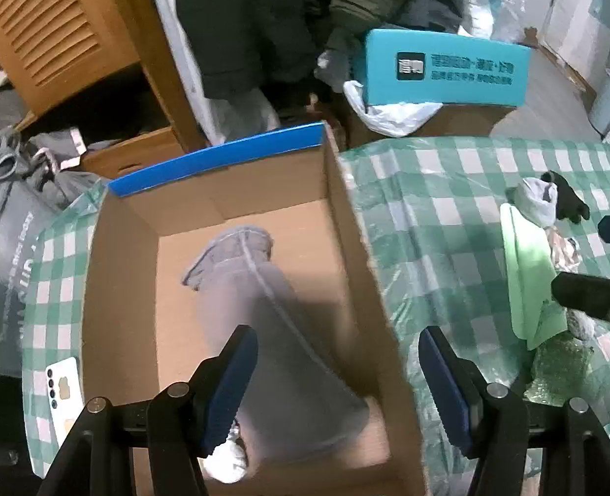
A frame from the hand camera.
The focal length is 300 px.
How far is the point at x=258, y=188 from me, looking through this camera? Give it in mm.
The depth is 301 mm.
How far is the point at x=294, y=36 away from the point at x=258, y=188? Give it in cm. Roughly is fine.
I'd say 33 cm.
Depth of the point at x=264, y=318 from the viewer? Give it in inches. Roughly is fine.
The point at x=264, y=318 sits about 9 in away.
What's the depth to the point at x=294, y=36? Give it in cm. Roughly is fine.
Somewhere near 43 cm.
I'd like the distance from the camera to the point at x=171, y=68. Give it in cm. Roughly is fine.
Maybe 58 cm.
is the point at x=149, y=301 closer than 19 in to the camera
Yes
